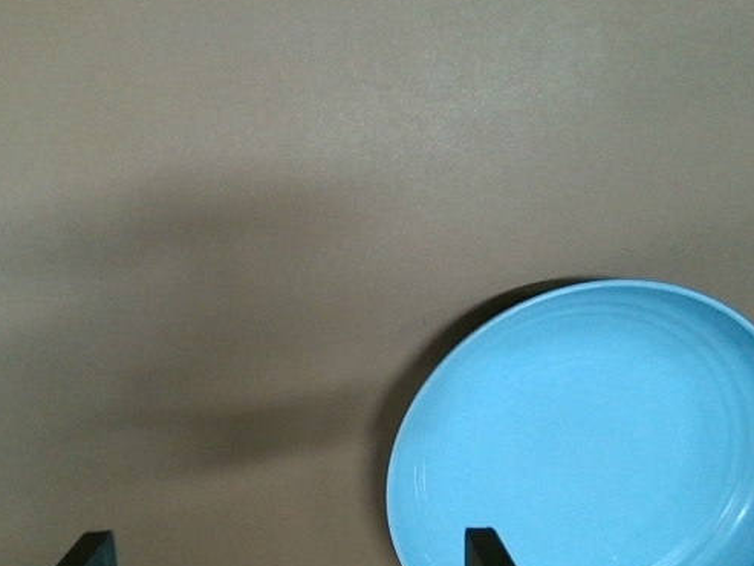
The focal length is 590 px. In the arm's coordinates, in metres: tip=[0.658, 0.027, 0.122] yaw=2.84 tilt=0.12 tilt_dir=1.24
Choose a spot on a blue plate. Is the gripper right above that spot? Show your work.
Blue plate: at (618, 426)
Spot straight below the gripper: (306, 384)
Error right in the image ≈ 0.153 m
Error up in the image ≈ -0.023 m
Image right, in the arm's axes = (cos(yaw), sin(yaw)) = (cos(2.84), sin(2.84)) = (-0.955, 0.297)
Image up, in the arm's axes = (-sin(yaw), cos(yaw)) = (-0.297, -0.955)
Move = error right × image right + error up × image up = 0.153 × (-0.955, 0.297) + (-0.023) × (-0.297, -0.955) = (-0.139, 0.067) m
Goal = tip + move = (0.658, 0.027) + (-0.139, 0.067) = (0.519, 0.094) m
Length of the move = √((-0.139)² + 0.067²) = 0.154 m
Lined up (within 0.02 m)? 0.154 ≥ 0.02, so no
